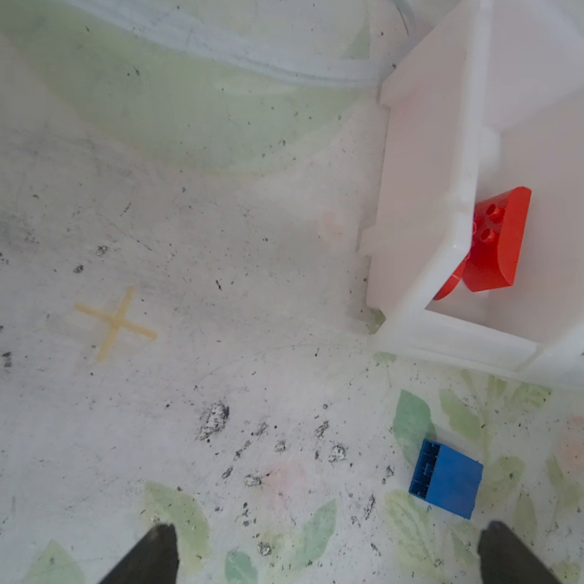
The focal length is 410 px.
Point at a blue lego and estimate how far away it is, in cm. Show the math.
Position in the image: (448, 475)
Edges: (417, 466), (477, 490)
Size in the image = √((477 − 417)² + (490 − 466)²) = 65 px
Physical size ≈ 3.8 cm
Depth = focal length × physical size / size in the image = 410 × 3.8 / 65 = 24.0 cm
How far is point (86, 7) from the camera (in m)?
0.173
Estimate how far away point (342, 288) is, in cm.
22.4
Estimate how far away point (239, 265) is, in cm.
19.7
